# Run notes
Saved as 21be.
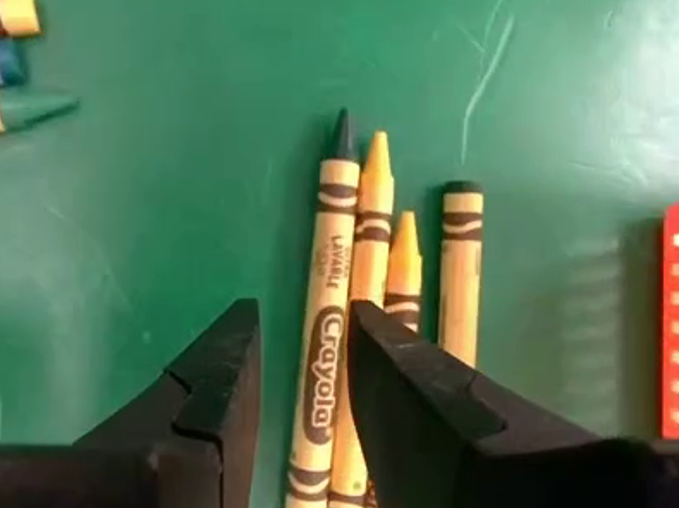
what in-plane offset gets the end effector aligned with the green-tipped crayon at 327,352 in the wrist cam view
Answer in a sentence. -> The lateral and vertical move bringing the gripper in line with the green-tipped crayon at 327,352 is 0.004 m right and 0.009 m down.
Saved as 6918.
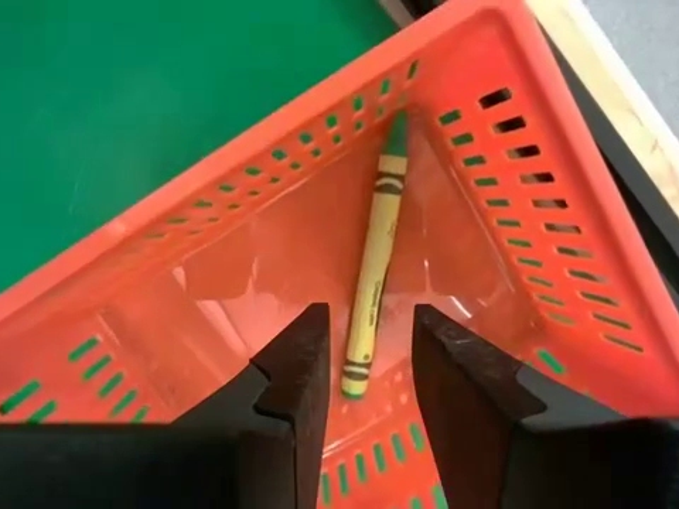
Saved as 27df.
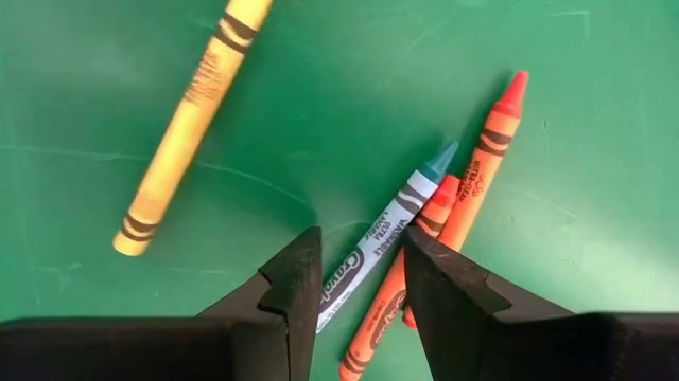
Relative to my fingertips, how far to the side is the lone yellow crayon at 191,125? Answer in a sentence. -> Taken left-right from the claw, the lone yellow crayon at 191,125 is located 0.049 m left.
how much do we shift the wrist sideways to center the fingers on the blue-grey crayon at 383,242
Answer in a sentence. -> The left/right gap between the gripper fingers and the blue-grey crayon at 383,242 measures 0.005 m right.
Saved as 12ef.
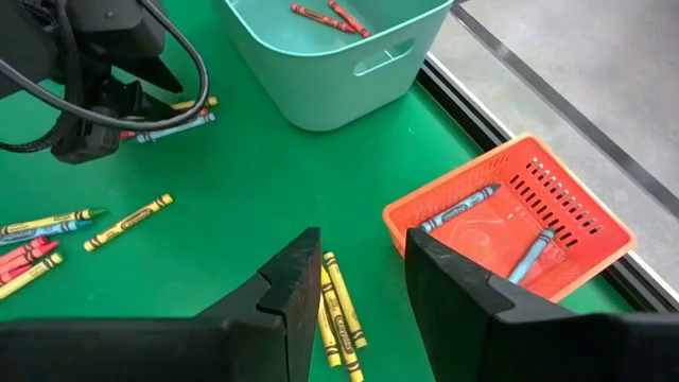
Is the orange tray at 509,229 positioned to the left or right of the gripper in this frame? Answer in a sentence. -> Measured against the claw, the orange tray at 509,229 lies right.
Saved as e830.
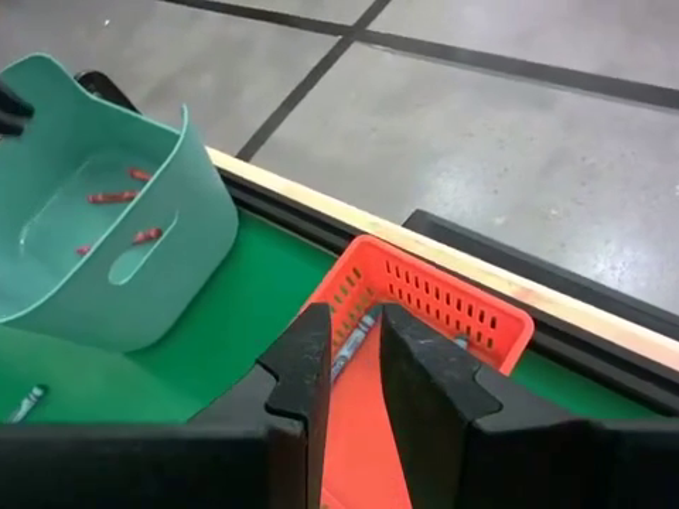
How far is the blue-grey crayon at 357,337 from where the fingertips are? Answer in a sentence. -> From the end effector fingertips to the blue-grey crayon at 357,337 it is 0.195 m.
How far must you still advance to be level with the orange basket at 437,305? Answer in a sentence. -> Depth-wise, along the approach, the orange basket at 437,305 lies in front of the fingers by 0.150 m.
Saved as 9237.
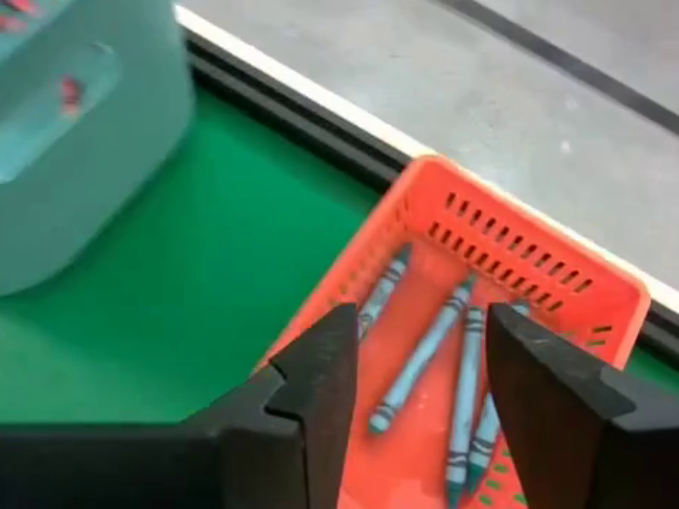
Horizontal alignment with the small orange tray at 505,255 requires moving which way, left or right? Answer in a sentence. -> Aligning the TCP with the small orange tray at 505,255 requires a shift to the right.
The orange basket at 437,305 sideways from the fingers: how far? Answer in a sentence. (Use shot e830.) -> Compared with the fingertips, the orange basket at 437,305 sits off to the side by 0.060 m right.
